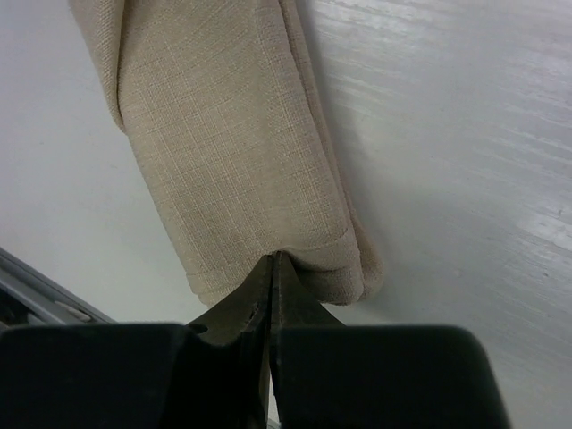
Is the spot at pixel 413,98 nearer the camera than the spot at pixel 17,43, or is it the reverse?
spot at pixel 413,98
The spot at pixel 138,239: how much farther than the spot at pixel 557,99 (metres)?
0.097
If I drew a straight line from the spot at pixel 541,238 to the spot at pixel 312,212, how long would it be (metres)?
0.074
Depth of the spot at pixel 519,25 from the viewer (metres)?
0.095
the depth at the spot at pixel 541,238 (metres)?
0.112
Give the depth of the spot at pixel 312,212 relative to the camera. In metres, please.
0.125
